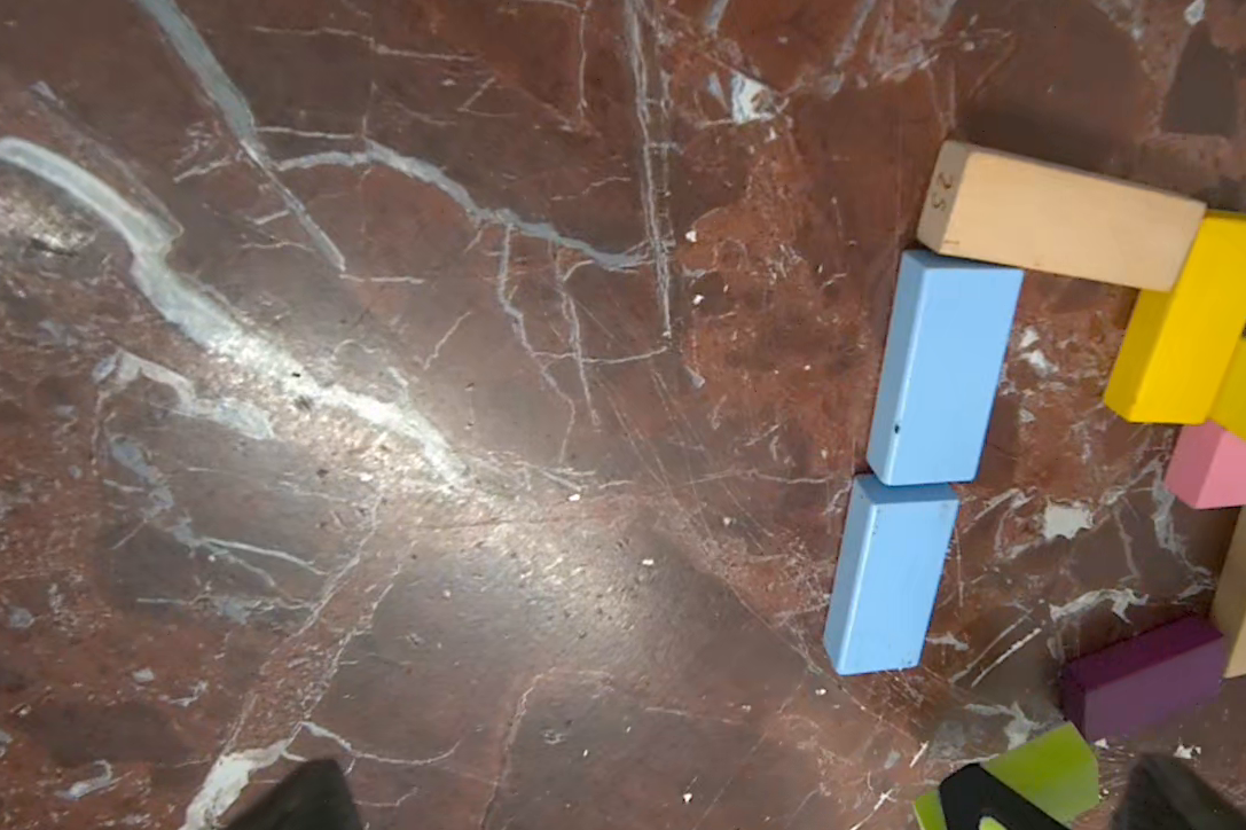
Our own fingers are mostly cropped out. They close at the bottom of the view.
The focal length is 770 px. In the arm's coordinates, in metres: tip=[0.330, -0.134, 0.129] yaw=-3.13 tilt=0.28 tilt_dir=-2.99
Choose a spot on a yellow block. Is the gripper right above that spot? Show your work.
Yellow block: pixel (1189, 323)
Where the gripper would land: (610, 374)
Error right in the picture ≈ 0.165 m
Error up in the picture ≈ 0.001 m
Picture right, in the arm's axes = (cos(yaw), sin(yaw)) = (cos(-3.13), sin(-3.13)) = (-1.000, -0.012)
Picture up, in the arm's axes = (-sin(yaw), cos(yaw)) = (0.012, -1.000)
Move = error right × picture right + error up × picture up = 0.165 × (-1.000, -0.012) + 0.001 × (0.012, -1.000) = (-0.165, -0.003) m
New position = tip + move = (0.330, -0.134) + (-0.165, -0.003) = (0.165, -0.137) m
Length of the move = √((-0.165)² + (-0.003)²) = 0.165 m
Lined up (within 0.02 m)? 0.165 ≥ 0.02, so no
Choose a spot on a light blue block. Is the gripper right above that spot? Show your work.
Light blue block: pixel (937, 376)
Where the gripper would land: (610, 374)
Error right in the picture ≈ 0.085 m
Error up in the picture ≈ -0.005 m
Picture right, in the arm's axes = (cos(yaw), sin(yaw)) = (cos(-3.13), sin(-3.13)) = (-1.000, -0.012)
Picture up, in the arm's axes = (-sin(yaw), cos(yaw)) = (0.012, -1.000)
Move = error right × picture right + error up × picture up = 0.085 × (-1.000, -0.012) + (-0.005) × (0.012, -1.000) = (-0.085, 0.004) m
New position = tip + move = (0.330, -0.134) + (-0.085, 0.004) = (0.245, -0.130) m
Length of the move = √((-0.085)² + 0.004²) = 0.085 m
Lined up (within 0.02 m)? 0.085 ≥ 0.02, so no
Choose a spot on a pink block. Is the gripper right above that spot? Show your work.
Pink block: pixel (1227, 471)
Where the gripper would land: (610, 374)
Error right in the picture ≈ 0.193 m
Error up in the picture ≈ -0.050 m
Picture right, in the arm's axes = (cos(yaw), sin(yaw)) = (cos(-3.13), sin(-3.13)) = (-1.000, -0.012)
Picture up, in the arm's axes = (-sin(yaw), cos(yaw)) = (0.012, -1.000)
Move = error right × picture right + error up × picture up = 0.193 × (-1.000, -0.012) + (-0.050) × (0.012, -1.000) = (-0.194, 0.048) m
New position = tip + move = (0.330, -0.134) + (-0.194, 0.048) = (0.136, -0.086) m
Length of the move = √((-0.194)² + 0.048²) = 0.200 m
Lined up (within 0.02 m)? 0.200 ≥ 0.02, so no
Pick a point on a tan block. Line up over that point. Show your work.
Tan block: pixel (1028, 213)
Where the gripper would land: (610, 374)
Error right in the picture ≈ 0.105 m
Error up in the picture ≈ 0.036 m
Picture right, in the arm's axes = (cos(yaw), sin(yaw)) = (cos(-3.13), sin(-3.13)) = (-1.000, -0.012)
Picture up, in the arm's axes = (-sin(yaw), cos(yaw)) = (0.012, -1.000)
Move = error right × picture right + error up × picture up = 0.105 × (-1.000, -0.012) + 0.036 × (0.012, -1.000) = (-0.105, -0.037) m
New position = tip + move = (0.330, -0.134) + (-0.105, -0.037) = (0.225, -0.171) m
Length of the move = √((-0.105)² + (-0.037)²) = 0.111 m
Lined up already (within 0.02 m)? 0.111 ≥ 0.02, so no
